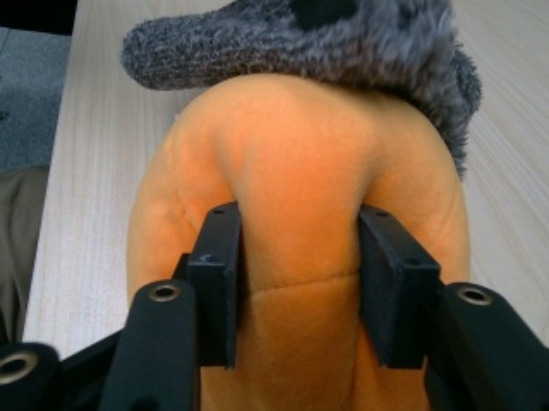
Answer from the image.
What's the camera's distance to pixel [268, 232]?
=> 3.4 inches
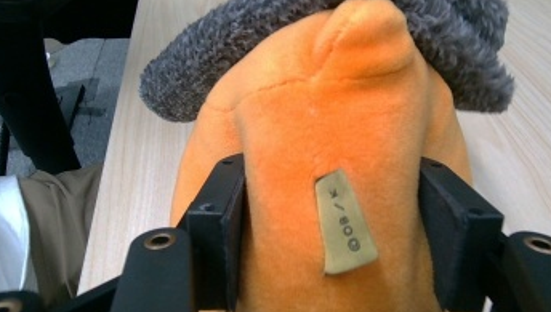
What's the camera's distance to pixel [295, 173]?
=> 3.1 inches
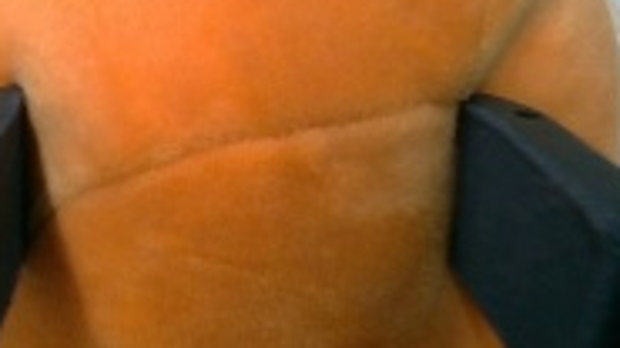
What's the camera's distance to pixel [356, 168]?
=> 3.4 inches
